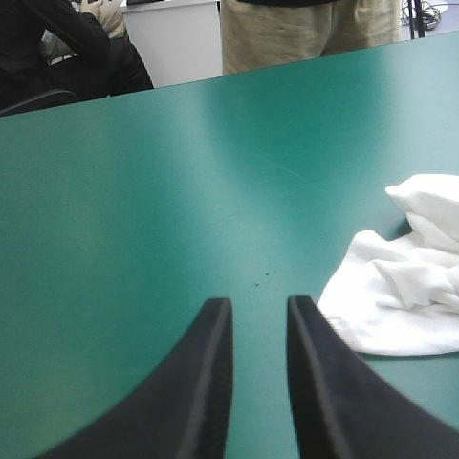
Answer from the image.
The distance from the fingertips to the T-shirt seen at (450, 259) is 27 cm.
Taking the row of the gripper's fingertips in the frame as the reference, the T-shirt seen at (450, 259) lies above it.
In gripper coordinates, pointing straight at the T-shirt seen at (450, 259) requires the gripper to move down.
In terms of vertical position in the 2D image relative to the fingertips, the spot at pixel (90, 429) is further down.
